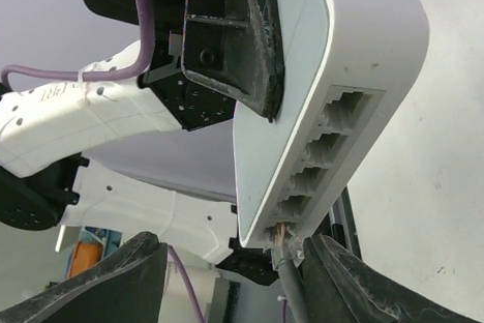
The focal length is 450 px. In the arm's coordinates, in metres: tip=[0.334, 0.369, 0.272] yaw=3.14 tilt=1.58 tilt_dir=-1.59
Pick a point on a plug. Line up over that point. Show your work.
Plug: pixel (282, 239)
Spot straight below the gripper: (254, 244)
Offset right in the picture ≈ 0.008 m
Offset up in the picture ≈ -0.001 m
Picture right, in the arm's axes = (cos(yaw), sin(yaw)) = (cos(3.14), sin(3.14)) = (-1.000, 0.002)
Picture up, in the arm's axes = (-sin(yaw), cos(yaw)) = (-0.002, -1.000)
Move = offset right * picture right + offset up * picture up = 0.008 * (-1.000, 0.002) + (-0.001) * (-0.002, -1.000) = (-0.008, 0.001) m
New position = tip + move = (0.334, 0.369) + (-0.008, 0.001) = (0.326, 0.370) m
Length of the move = sqrt((-0.008)^2 + 0.001^2) = 0.008 m
Lined up before moving (within 0.02 m)? 0.008 < 0.02, so yes
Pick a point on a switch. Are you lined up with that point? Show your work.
Switch: pixel (333, 61)
Spot straight below the gripper: (254, 244)
Offset right in the picture ≈ 0.074 m
Offset up in the picture ≈ -0.003 m
Picture right, in the arm's axes = (cos(yaw), sin(yaw)) = (cos(3.14), sin(3.14)) = (-1.000, 0.002)
Picture up, in the arm's axes = (-sin(yaw), cos(yaw)) = (-0.002, -1.000)
Move = offset right * picture right + offset up * picture up = 0.074 * (-1.000, 0.002) + (-0.003) * (-0.002, -1.000) = (-0.074, 0.003) m
New position = tip + move = (0.334, 0.369) + (-0.074, 0.003) = (0.260, 0.372) m
Length of the move = sqrt((-0.074)^2 + 0.003^2) = 0.074 m
Lined up (within 0.02 m)? 0.074 >= 0.02, so no
